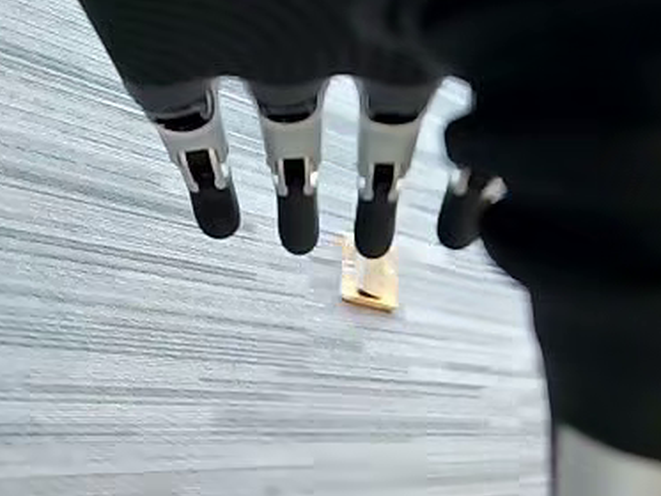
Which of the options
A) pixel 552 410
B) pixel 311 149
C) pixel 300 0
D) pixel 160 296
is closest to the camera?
pixel 552 410

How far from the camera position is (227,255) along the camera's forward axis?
71.5 centimetres

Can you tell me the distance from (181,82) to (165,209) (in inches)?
23.77

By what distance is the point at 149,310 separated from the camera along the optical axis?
25.45 inches

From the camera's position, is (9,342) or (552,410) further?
(9,342)

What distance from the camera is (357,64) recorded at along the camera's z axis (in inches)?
3.71

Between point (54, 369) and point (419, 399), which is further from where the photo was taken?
point (419, 399)

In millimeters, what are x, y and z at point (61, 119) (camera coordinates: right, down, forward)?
(-283, -131, 651)

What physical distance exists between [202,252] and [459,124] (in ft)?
2.156

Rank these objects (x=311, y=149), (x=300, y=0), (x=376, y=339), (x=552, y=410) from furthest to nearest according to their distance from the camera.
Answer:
(x=376, y=339), (x=311, y=149), (x=300, y=0), (x=552, y=410)

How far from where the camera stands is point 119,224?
2.153 feet

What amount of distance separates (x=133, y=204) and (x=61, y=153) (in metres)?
0.084

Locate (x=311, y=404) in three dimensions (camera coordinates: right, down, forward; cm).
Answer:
(-2.6, 20.8, 71.9)

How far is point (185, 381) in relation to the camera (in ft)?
2.112

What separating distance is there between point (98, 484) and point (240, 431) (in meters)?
0.161

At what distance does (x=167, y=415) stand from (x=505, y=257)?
62.8cm

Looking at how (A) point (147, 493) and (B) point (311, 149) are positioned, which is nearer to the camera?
(B) point (311, 149)

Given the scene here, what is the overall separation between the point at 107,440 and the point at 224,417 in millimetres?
128

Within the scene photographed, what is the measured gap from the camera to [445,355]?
861 millimetres

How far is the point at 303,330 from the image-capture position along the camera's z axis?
2.435 feet

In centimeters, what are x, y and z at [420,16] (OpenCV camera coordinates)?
(1.0, -2.4, 6.3)

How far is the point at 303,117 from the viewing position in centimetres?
15.2

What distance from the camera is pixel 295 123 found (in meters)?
0.154
